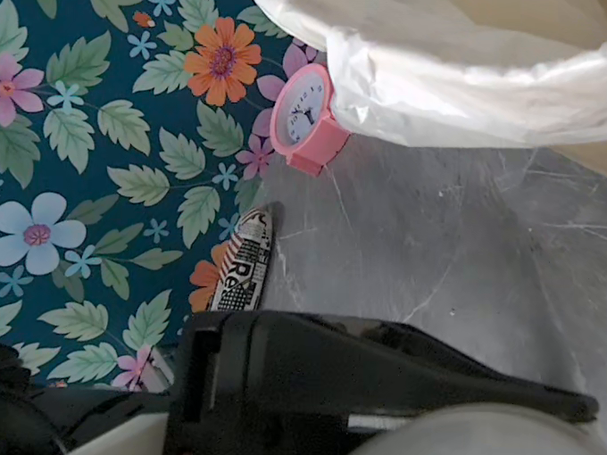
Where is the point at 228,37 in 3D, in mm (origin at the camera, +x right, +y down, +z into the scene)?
(-87, -228, 797)

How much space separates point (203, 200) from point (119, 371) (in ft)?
0.751

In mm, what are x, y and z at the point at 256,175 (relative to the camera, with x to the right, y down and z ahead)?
(-55, -71, 875)

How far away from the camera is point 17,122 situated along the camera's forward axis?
0.726m

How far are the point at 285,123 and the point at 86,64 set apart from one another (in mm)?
221

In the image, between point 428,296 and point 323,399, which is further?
point 428,296

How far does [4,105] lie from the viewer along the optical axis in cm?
71.6

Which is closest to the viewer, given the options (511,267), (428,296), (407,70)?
(407,70)

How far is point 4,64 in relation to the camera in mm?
702

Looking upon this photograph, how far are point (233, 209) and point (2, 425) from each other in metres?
0.676

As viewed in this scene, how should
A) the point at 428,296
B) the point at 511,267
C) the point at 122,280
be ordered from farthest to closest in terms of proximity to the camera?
the point at 122,280, the point at 428,296, the point at 511,267

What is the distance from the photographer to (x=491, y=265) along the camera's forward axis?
0.475m

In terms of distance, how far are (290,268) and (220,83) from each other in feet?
0.857

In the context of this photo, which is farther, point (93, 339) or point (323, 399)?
point (93, 339)

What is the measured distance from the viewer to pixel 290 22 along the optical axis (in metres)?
0.198

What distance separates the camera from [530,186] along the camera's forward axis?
1.516 ft

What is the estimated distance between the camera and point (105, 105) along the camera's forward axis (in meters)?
0.760

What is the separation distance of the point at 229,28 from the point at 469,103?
0.699m

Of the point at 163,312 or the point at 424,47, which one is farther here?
the point at 163,312

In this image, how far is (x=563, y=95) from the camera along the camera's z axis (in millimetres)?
115

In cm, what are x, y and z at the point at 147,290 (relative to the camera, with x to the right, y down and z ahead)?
(-18.6, 7.1, 85.9)

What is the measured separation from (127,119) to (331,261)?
308 mm

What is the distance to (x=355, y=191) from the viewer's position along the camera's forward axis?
2.104 ft
